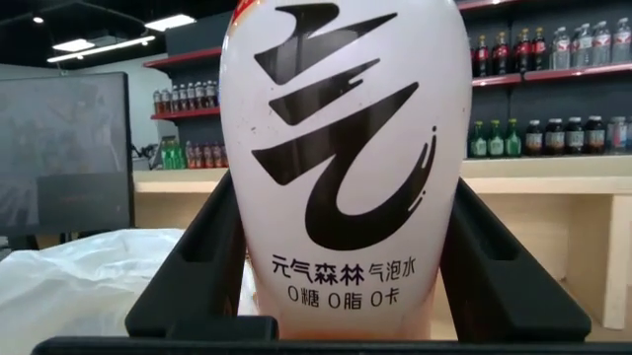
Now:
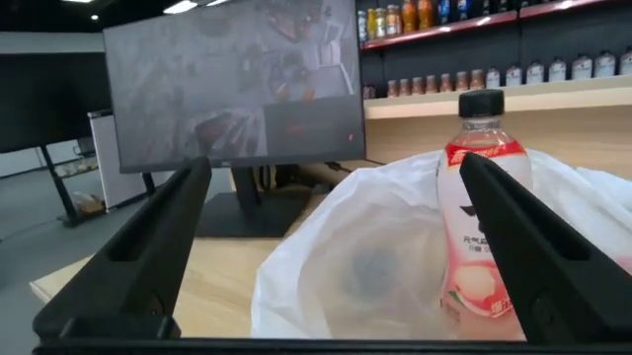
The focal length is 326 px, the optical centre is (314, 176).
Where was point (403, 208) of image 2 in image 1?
[76, 280]
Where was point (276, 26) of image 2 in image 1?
[54, 107]
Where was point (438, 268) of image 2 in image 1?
hidden
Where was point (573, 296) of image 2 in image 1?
on the gripper
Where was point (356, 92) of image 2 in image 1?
[124, 169]
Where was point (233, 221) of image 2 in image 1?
out of view
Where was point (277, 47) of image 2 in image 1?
[54, 126]
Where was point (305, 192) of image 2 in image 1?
hidden
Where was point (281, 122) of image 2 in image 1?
[54, 193]
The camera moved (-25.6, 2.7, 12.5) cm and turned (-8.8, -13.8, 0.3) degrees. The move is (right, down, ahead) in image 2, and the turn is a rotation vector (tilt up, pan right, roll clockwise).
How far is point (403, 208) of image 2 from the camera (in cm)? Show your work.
In image 1: (76, 280)
Lens distortion: small
Corrected for the turn = (76, 280) rotated by (8.8, 13.8, -0.3) degrees = (186, 218)
Disparity in x = 186 - 403 = -217 px
Pixels from centre = 186 - 314 = -128 px
Depth = (focal length * move right - pixels from centre * move ahead) / disparity = (326 * (-25.6) - (-128) * 12.5) / (-217) = (-8345.6 - (-1600)) / (-217) = -6745.6 / (-217) = 31.1 cm
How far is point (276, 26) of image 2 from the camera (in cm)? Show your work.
In image 1: (54, 107)
Lens distortion: small
Corrected for the turn = (54, 107) rotated by (8.8, 13.8, -0.3) degrees = (156, 68)
Disparity in x = 156 - 276 = -120 px
Pixels from centre = 156 - 314 = -158 px
Depth = (focal length * move right - pixels from centre * move ahead) / disparity = (326 * (-25.6) - (-158) * 12.5) / (-120) = (-8345.6 - (-1975)) / (-120) = -6370.6 / (-120) = 53.1 cm
